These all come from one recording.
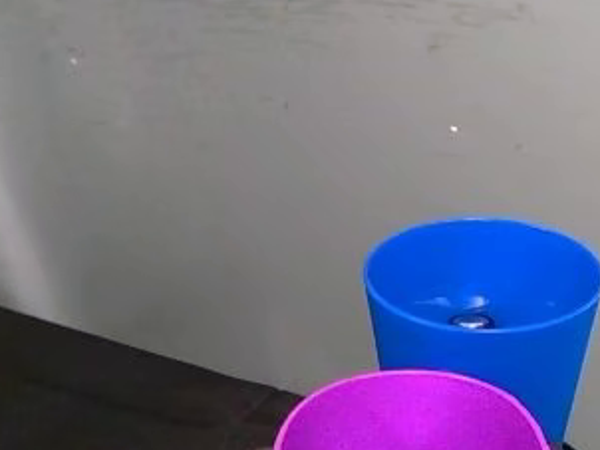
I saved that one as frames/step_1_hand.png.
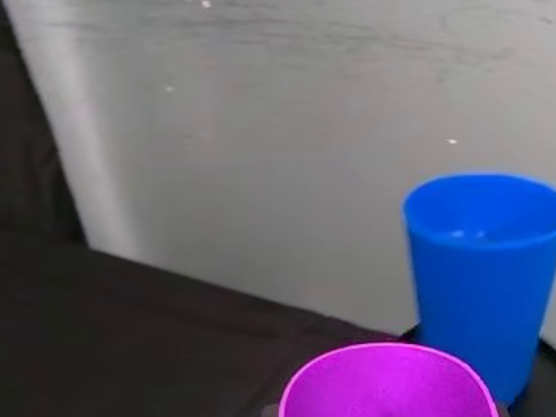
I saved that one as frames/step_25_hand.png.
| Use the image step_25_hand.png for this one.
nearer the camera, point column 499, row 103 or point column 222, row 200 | point column 499, row 103 |
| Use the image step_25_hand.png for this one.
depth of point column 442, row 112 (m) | 0.654 |
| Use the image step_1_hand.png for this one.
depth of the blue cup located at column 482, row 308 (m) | 0.226 |
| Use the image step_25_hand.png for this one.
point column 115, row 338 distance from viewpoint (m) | 0.467 |
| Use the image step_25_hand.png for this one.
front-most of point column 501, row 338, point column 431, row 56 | point column 501, row 338 |
